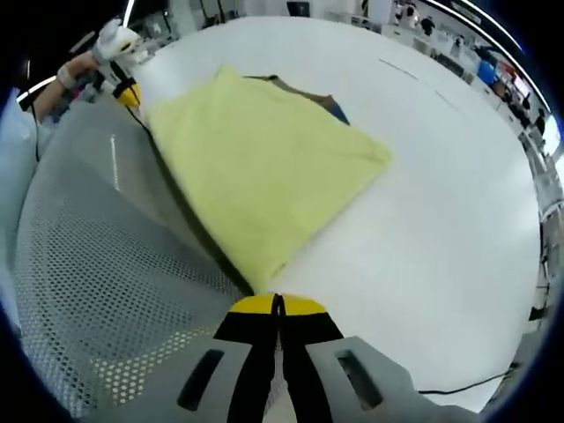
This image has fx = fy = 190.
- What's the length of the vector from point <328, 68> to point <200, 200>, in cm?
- approximately 35.8 cm
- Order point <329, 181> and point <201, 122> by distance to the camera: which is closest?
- point <329, 181>
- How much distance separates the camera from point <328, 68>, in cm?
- approximately 29.4 cm
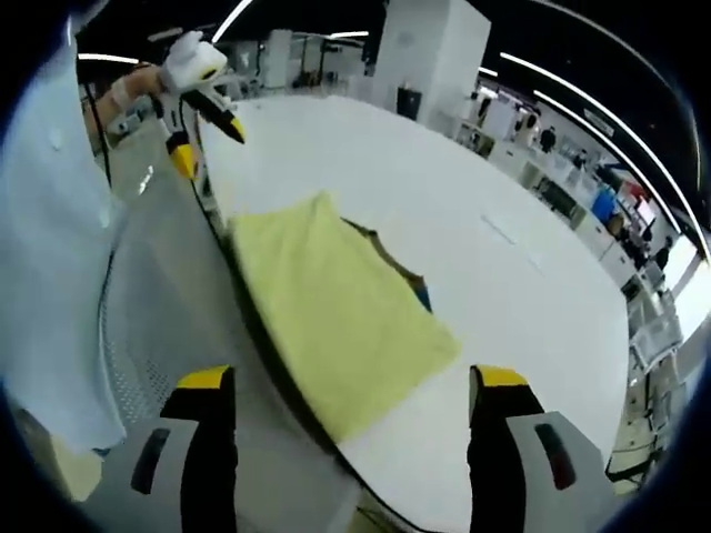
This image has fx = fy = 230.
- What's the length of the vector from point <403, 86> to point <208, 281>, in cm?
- approximately 311.1 cm
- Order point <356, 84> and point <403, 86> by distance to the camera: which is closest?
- point <403, 86>
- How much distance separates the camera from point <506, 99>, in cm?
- approximately 309.3 cm
